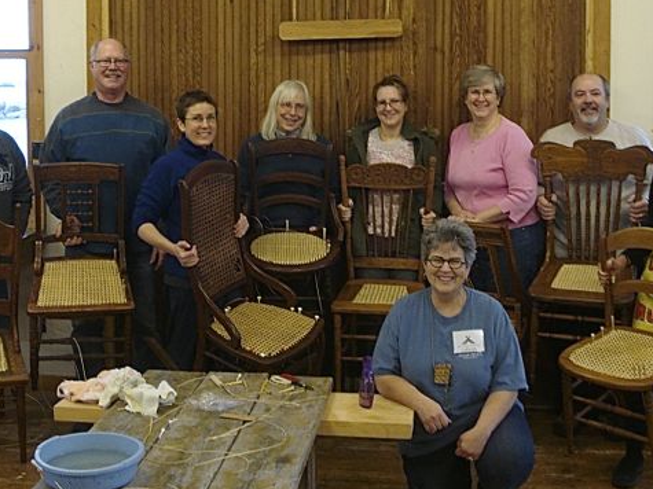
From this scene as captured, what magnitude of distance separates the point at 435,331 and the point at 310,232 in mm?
1406

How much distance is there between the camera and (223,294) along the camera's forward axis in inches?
145

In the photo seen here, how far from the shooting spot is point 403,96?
411 cm

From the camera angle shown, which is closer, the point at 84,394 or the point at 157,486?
the point at 157,486

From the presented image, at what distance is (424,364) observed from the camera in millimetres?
2822

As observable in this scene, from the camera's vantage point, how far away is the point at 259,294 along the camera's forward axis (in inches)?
167

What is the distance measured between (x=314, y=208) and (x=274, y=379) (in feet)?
4.73

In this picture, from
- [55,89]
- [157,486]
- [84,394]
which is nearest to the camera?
[157,486]

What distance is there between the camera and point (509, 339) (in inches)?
111

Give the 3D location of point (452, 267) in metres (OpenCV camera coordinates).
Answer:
(0.37, 0.07, 2.77)

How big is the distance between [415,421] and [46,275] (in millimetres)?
1780

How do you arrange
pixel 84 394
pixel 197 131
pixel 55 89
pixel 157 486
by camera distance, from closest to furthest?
pixel 157 486 < pixel 84 394 < pixel 197 131 < pixel 55 89

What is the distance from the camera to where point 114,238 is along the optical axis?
13.2ft

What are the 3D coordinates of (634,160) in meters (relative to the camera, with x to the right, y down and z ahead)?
(1.26, -0.35, 3.86)

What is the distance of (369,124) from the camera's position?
425 cm

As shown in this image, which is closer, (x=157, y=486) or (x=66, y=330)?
(x=157, y=486)

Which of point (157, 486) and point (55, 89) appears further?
point (55, 89)

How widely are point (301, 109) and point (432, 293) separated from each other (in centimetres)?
153

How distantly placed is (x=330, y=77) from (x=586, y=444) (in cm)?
199

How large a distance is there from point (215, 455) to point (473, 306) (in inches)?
37.4

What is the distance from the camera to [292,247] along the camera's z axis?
13.2 feet

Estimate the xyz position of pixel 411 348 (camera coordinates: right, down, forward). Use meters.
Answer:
(0.26, 0.31, 2.84)

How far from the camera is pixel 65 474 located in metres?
2.03
